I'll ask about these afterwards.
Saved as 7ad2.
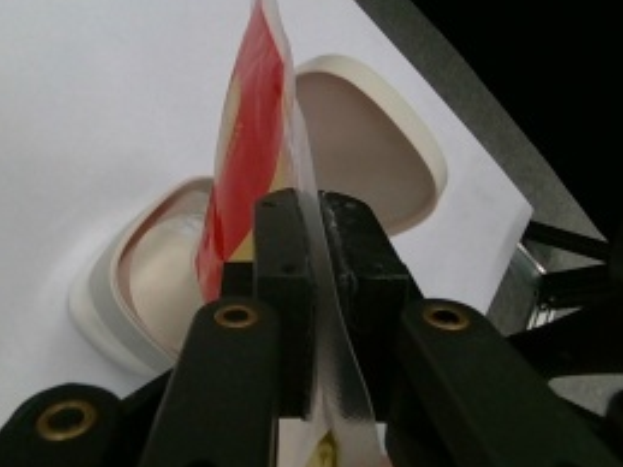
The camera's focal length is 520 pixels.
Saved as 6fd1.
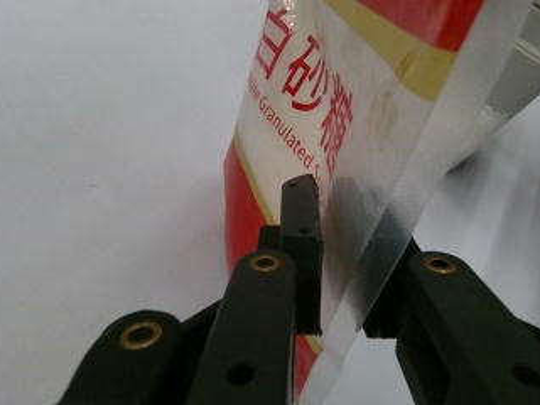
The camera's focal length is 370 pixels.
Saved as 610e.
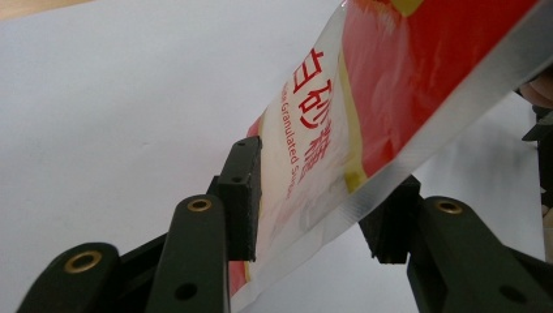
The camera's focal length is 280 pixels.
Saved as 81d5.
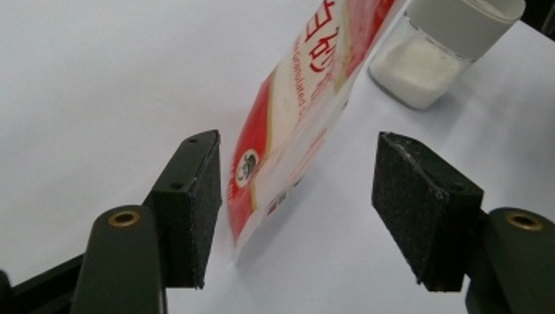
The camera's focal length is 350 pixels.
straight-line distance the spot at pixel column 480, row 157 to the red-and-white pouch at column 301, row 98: 9.4in
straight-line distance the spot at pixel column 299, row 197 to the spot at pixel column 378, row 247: 2.5in
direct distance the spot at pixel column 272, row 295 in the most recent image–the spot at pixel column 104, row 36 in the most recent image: 9.1in
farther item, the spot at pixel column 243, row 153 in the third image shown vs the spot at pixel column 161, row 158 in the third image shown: the spot at pixel column 161, row 158 in the third image shown
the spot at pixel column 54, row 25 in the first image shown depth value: 11.6in
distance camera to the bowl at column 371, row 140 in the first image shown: 7.2in
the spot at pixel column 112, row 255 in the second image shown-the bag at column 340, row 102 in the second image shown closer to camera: the bag at column 340, row 102 in the second image shown
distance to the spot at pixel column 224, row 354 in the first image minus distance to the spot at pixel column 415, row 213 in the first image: -5.1in
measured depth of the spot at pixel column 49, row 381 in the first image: 10.1in
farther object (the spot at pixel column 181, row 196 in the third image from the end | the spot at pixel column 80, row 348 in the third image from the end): the spot at pixel column 181, row 196 in the third image from the end
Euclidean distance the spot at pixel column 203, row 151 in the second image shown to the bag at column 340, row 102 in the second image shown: 5.7in
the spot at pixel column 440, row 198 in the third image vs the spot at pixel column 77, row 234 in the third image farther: the spot at pixel column 77, row 234 in the third image
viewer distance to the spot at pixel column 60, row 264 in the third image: 2.2in
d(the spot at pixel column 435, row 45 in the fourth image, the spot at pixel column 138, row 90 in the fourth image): 9.2in
